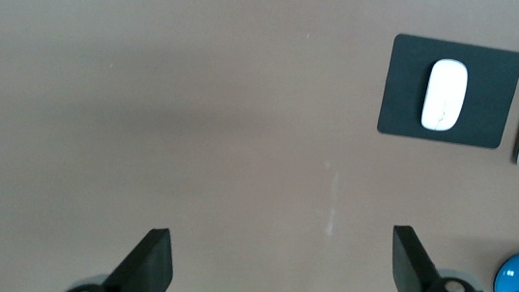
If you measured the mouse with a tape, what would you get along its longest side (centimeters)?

11.5 cm.

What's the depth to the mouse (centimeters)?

58.5 cm.

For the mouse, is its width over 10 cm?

No.

